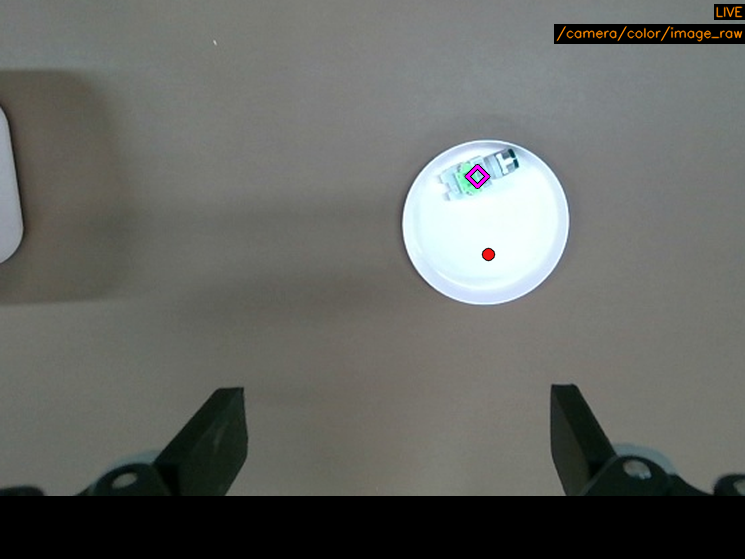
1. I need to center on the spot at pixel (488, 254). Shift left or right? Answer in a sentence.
The lateral correction needed for the spot at pixel (488, 254) is to the right.
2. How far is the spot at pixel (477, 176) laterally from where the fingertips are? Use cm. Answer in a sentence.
The TCP must translate sideways to align with the spot at pixel (477, 176), by 6.3 cm right.
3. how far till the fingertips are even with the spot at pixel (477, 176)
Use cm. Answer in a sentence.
Along the tool axis, the spot at pixel (477, 176) sits beyond the tool tip by 39.7 cm.
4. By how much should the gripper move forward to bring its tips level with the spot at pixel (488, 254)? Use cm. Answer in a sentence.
The remaining forward travel before the fingers are even with the spot at pixel (488, 254) is 42.7 cm.
